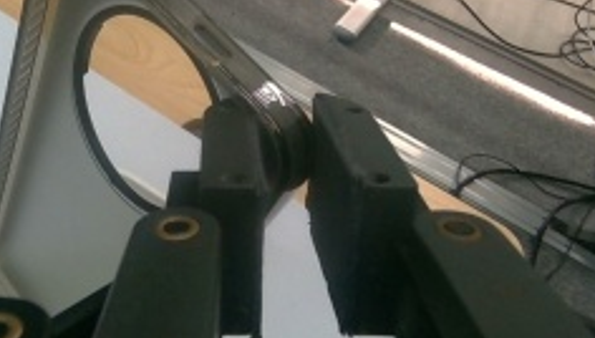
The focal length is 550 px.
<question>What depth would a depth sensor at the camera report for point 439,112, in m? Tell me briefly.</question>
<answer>The z-distance from the camera to point 439,112 is 1.48 m.</answer>
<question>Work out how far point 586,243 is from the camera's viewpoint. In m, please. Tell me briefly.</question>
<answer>Looking through the camera, point 586,243 is about 1.37 m away.</answer>
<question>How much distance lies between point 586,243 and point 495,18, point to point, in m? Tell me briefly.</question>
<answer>In the real scene, point 586,243 and point 495,18 are separated by 0.77 m, point to point.</answer>
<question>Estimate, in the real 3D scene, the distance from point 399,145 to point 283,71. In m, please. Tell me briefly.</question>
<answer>The distance of point 399,145 from point 283,71 is about 0.34 m.</answer>
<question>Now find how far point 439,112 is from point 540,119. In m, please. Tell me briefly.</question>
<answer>The distance from point 540,119 to point 439,112 is 0.30 m.</answer>
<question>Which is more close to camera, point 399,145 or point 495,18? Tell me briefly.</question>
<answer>From the camera's viewpoint, the closer of point 399,145 and point 495,18 is point 399,145.</answer>
